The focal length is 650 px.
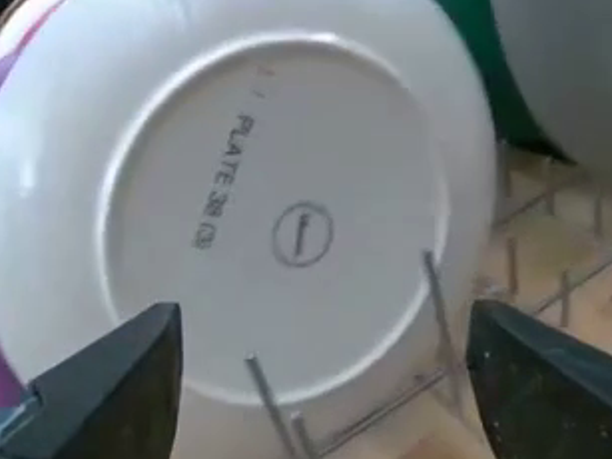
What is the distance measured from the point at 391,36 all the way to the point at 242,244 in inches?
3.21

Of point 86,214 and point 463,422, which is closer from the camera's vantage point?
point 86,214

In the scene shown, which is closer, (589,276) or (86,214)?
(86,214)

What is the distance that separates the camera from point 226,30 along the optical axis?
0.185 m

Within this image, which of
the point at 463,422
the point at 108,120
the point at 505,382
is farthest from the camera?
the point at 463,422

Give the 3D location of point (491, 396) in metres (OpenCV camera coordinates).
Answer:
(0.028, 0.026, 0.101)

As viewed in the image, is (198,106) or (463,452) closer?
(198,106)

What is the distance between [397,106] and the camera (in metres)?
0.206

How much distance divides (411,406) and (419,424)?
12 mm

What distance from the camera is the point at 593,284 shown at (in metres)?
0.370

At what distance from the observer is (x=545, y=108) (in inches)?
11.55

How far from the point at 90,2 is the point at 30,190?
0.190 feet

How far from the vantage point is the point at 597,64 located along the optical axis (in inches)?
10.99

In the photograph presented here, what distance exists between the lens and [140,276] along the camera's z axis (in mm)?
186

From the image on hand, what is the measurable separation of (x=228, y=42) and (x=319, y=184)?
0.051m

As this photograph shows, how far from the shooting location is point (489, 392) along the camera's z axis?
102 millimetres

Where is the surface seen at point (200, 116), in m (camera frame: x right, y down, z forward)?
(-0.031, -0.033, 0.185)

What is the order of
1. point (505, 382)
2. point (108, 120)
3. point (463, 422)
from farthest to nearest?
point (463, 422) > point (108, 120) > point (505, 382)

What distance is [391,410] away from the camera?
12.94 inches

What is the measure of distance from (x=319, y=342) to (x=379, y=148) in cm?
6.6

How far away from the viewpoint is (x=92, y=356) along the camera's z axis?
7.9cm

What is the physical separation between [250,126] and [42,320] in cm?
8.2

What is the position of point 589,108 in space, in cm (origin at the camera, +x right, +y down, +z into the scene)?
(12.5, -5.4, 29.0)
